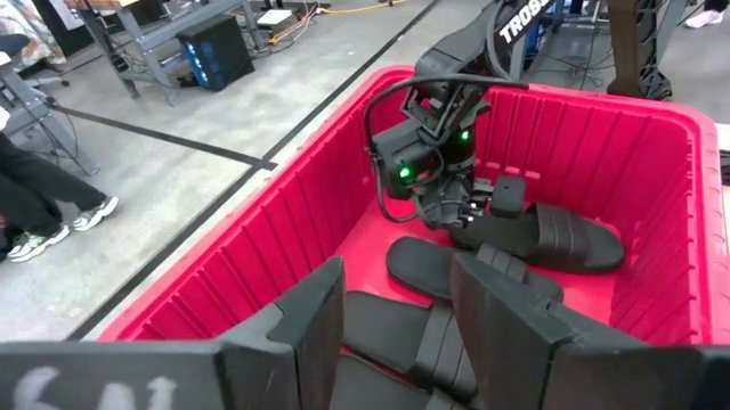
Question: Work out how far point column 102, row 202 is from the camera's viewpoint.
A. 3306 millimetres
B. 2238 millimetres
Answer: B.

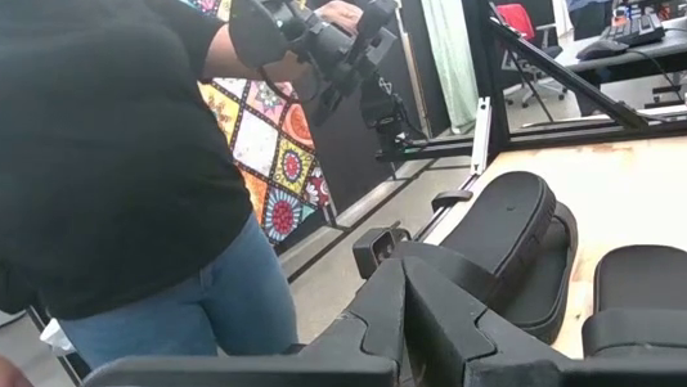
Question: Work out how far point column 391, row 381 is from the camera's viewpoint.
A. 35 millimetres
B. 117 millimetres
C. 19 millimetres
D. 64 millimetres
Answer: A.

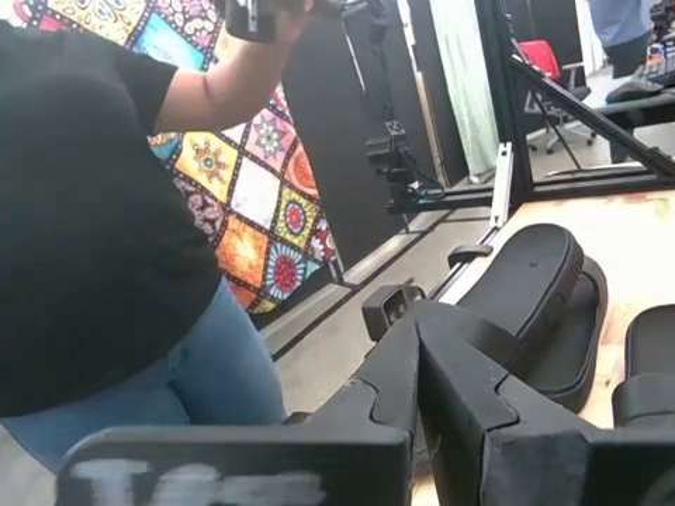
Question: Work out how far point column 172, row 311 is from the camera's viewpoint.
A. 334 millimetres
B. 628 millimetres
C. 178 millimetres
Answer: B.

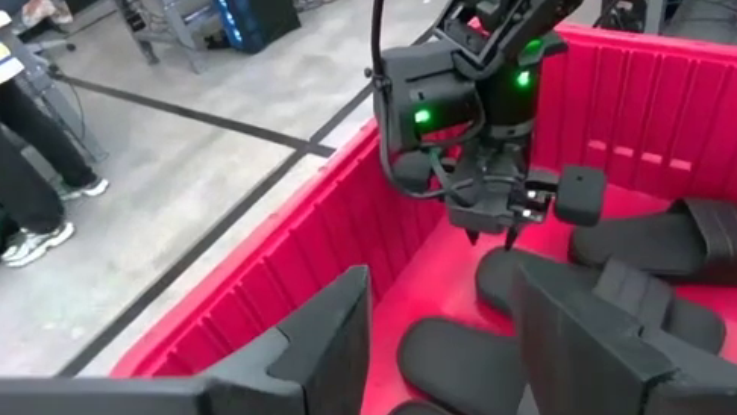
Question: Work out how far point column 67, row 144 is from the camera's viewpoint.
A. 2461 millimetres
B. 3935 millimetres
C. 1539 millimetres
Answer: A.

